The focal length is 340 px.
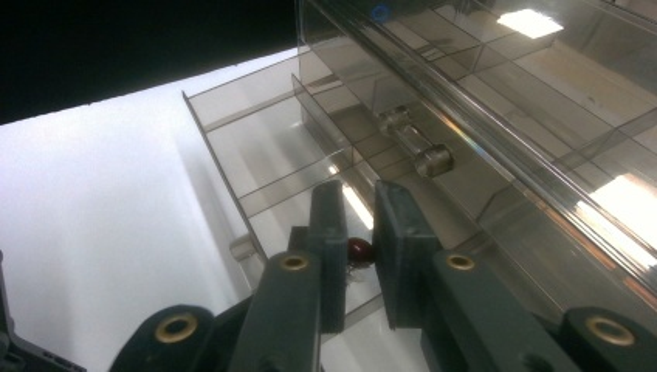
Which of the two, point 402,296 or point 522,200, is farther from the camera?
point 522,200

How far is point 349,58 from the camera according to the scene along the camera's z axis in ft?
0.527

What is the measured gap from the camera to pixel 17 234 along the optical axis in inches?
7.91

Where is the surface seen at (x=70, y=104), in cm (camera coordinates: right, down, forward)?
(-21.7, -6.8, 28.1)

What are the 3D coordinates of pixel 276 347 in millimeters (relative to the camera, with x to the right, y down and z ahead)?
(-7, 24, 49)

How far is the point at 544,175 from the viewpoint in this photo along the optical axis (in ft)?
0.322

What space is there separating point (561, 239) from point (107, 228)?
229 millimetres

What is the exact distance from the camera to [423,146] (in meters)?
0.127

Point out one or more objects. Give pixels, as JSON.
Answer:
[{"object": "clear bar handle", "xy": [414, 143]}]

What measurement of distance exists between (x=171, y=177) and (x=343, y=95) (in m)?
0.132

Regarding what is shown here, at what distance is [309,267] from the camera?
0.068 m

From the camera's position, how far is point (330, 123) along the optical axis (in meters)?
0.206

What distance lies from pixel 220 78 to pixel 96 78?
0.104 metres

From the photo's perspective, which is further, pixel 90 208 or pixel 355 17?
pixel 90 208

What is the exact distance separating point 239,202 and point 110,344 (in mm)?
96

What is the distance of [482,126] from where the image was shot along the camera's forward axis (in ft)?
0.367

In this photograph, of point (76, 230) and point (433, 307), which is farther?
point (76, 230)

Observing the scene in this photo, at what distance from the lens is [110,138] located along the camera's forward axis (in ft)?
0.823
